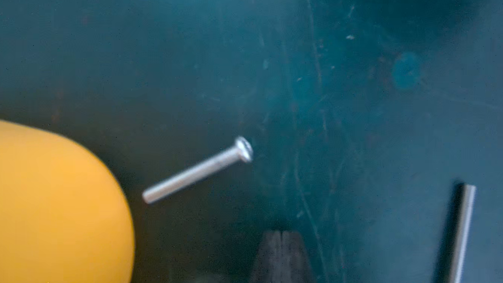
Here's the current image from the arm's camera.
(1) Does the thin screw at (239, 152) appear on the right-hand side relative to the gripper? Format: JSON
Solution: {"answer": false}
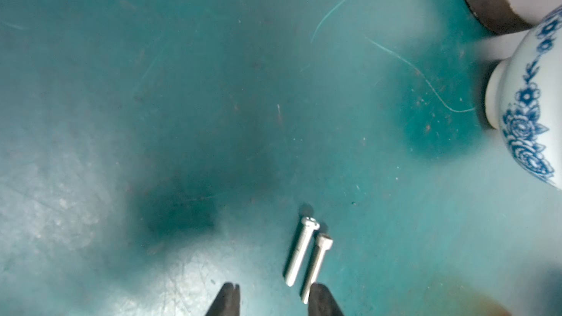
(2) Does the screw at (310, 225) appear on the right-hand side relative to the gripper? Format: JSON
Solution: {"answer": true}
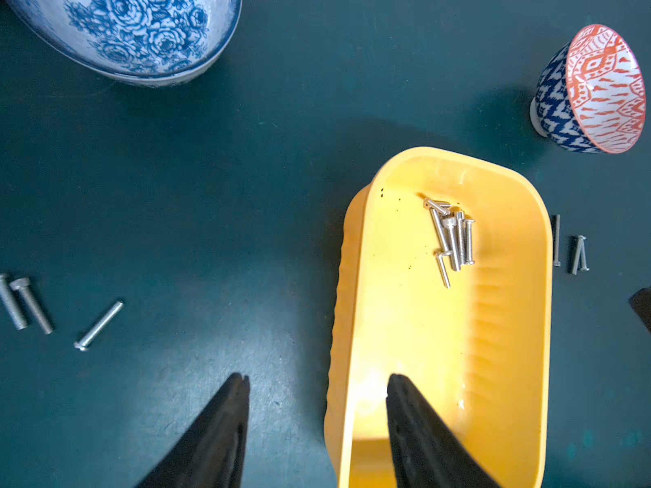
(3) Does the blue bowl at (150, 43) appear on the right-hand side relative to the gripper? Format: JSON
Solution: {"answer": false}
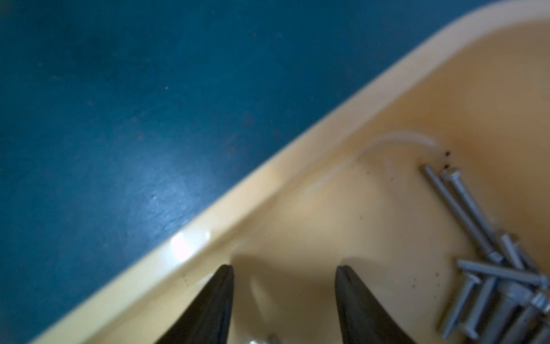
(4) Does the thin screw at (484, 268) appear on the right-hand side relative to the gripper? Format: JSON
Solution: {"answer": true}
